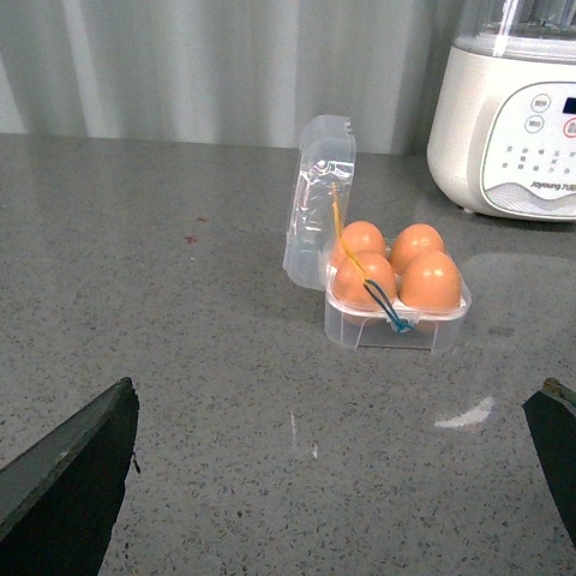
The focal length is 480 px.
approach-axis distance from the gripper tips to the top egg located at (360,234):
25 centimetres.
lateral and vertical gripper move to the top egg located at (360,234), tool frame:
Right 4 centimetres and down 7 centimetres.
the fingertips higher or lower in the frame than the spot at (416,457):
Higher.
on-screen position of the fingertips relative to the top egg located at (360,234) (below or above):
Below.
